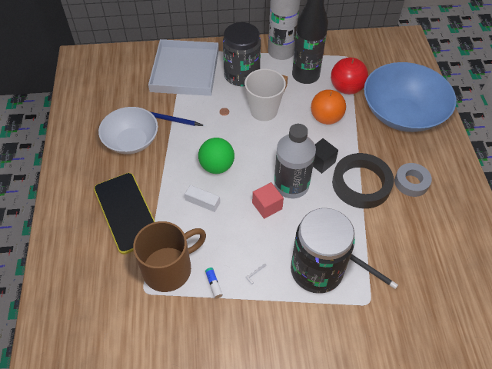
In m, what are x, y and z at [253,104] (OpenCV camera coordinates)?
(0.014, -0.154, 1.032)

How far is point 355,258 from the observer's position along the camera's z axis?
885mm

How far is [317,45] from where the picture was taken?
1.04m

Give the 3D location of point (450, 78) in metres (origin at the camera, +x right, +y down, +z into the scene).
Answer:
(0.880, -0.459, 2.295)

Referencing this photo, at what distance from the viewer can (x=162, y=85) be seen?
1094mm

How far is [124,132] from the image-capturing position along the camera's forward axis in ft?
3.43

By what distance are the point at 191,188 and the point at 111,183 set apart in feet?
0.49

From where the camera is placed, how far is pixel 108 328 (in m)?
0.83

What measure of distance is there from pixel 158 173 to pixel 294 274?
32.3 centimetres

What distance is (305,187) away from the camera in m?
0.95

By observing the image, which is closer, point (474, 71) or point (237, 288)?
point (237, 288)

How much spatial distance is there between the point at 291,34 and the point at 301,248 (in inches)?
20.98

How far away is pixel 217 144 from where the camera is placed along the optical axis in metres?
0.95

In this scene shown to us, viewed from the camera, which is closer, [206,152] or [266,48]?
[206,152]

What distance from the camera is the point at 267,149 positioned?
102.7 centimetres

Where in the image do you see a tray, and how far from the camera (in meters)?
(184,68), 1.150 meters

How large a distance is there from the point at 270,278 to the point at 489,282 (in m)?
0.36

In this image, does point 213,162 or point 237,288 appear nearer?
point 237,288
